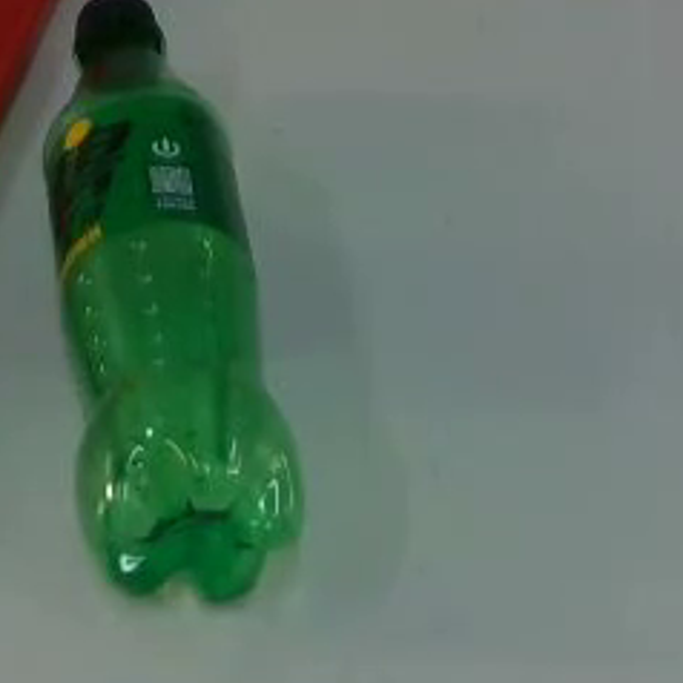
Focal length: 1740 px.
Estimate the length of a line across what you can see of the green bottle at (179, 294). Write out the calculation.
True span ≈ 5.6 cm
Opposite edges: (64, 306), (256, 287)
Apparent span = sqrt((256 - 64)^2 + (306 - 287)^2) = 193 px
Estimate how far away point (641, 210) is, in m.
0.593
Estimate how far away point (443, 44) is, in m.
0.655
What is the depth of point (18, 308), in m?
0.565
